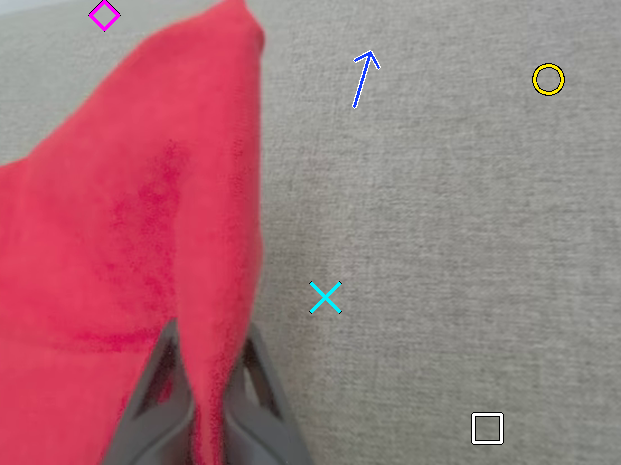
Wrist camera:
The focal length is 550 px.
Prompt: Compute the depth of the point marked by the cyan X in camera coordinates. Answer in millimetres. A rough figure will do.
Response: 160 millimeters, roughly.

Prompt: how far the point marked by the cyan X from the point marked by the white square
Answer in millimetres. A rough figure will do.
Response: They're about 52 millimeters apart.

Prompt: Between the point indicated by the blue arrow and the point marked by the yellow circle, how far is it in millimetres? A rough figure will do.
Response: My estimate is 66 millimeters.

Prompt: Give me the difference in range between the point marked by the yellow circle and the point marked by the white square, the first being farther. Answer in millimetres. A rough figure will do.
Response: Approximately 67 millimeters.

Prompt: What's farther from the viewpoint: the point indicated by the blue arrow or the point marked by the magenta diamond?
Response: I'd go with the point marked by the magenta diamond.

